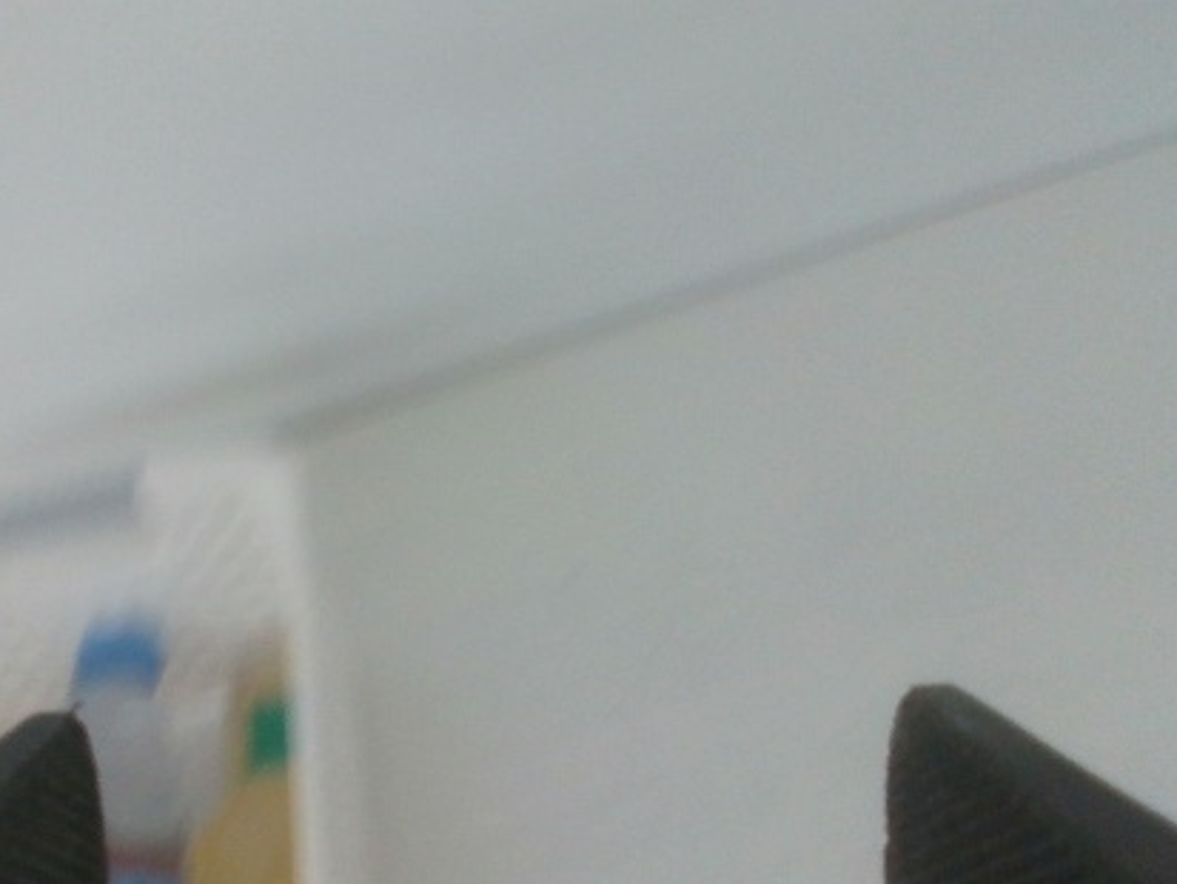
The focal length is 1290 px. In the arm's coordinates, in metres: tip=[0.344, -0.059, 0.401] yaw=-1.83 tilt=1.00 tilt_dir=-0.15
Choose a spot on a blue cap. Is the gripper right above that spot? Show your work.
Blue cap: pixel (118, 651)
Where the gripper would land: below the image
Error right in the image ~ -0.212 m
Error up in the image ~ 0.205 m
Image right, in the arm's axes = (cos(yaw), sin(yaw)) = (cos(-1.83), sin(-1.83)) = (-0.256, -0.967)
Image up, in the arm's axes = (-sin(yaw), cos(yaw)) = (0.967, -0.256)
Move = error right * image right + error up * image up = -0.212 * (-0.256, -0.967) + 0.205 * (0.967, -0.256) = (0.253, 0.153) m
Target = tip + move = (0.344, -0.059) + (0.253, 0.153) = (0.597, 0.094) m
Length of the move = sqrt(0.253**2 + 0.153**2) = 0.296 m
Lined up (within 0.02 m)? 0.296 >= 0.02, so no
